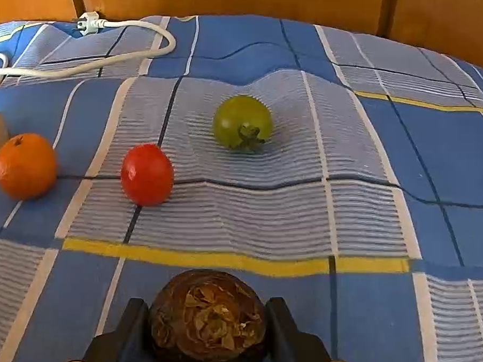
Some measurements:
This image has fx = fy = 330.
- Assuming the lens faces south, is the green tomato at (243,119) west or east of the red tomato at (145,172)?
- West.
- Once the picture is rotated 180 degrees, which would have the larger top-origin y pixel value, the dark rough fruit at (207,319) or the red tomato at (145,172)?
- The red tomato.
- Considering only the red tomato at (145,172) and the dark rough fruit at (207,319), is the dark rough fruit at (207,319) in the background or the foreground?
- The foreground.
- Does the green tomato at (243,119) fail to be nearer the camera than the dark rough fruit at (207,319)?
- Yes.
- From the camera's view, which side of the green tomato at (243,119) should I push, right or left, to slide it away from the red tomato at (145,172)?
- Left.
